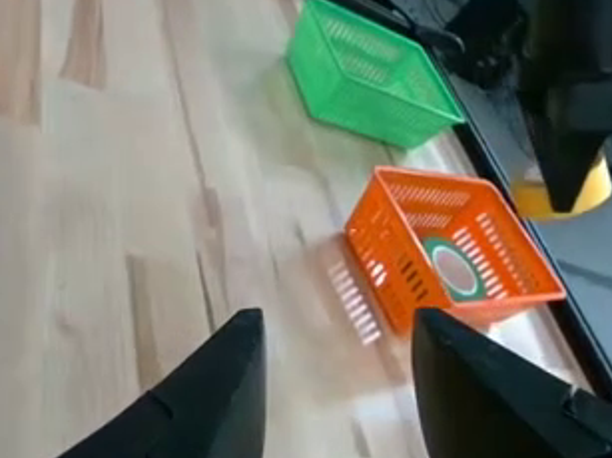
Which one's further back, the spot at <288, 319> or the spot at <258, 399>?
The spot at <288, 319>
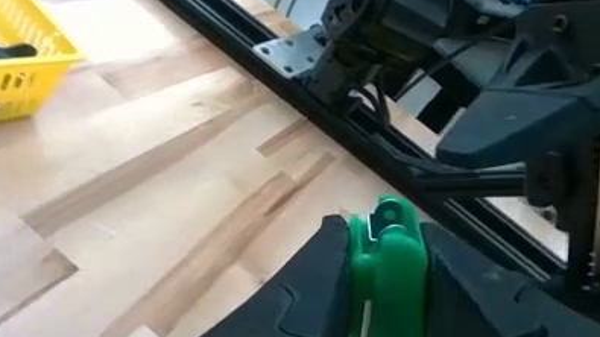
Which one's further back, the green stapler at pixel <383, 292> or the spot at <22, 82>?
The spot at <22, 82>
